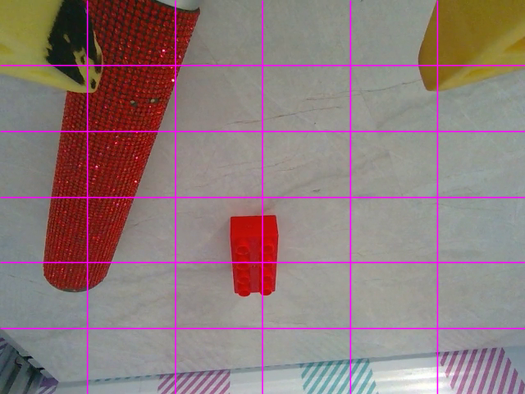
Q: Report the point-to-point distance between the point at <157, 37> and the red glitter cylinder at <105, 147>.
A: Roughly 56 mm
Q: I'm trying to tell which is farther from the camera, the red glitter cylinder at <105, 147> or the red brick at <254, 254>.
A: The red brick
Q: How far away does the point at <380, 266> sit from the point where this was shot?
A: Roughly 271 mm
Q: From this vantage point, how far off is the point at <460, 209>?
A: Roughly 234 mm
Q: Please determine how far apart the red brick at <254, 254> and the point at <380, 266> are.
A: Roughly 118 mm
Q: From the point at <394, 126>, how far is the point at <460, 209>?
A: Roughly 96 mm
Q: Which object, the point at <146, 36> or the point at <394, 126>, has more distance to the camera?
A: The point at <394, 126>
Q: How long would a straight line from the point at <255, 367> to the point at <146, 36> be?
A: Roughly 402 mm
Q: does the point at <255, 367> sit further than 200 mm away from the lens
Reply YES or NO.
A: YES
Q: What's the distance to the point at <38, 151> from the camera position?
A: Roughly 183 mm
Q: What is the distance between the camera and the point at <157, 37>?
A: Roughly 116 mm
